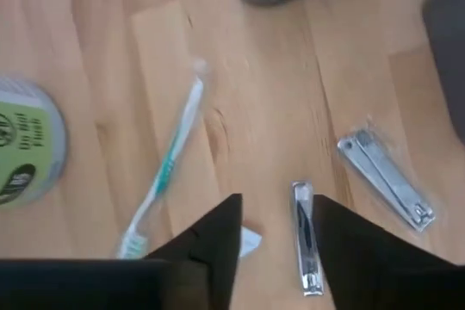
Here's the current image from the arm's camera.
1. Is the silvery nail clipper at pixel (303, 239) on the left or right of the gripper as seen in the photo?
right
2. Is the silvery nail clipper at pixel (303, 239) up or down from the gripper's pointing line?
down
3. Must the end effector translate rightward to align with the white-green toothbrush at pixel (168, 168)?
No
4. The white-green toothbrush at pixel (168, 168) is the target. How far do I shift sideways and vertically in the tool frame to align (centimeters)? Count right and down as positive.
[-8.0, 3.1]
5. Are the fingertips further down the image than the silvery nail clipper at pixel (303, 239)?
No
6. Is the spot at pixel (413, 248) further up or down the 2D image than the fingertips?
Down
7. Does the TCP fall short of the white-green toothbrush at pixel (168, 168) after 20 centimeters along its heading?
No
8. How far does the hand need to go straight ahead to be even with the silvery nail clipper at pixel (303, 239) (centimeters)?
7.6
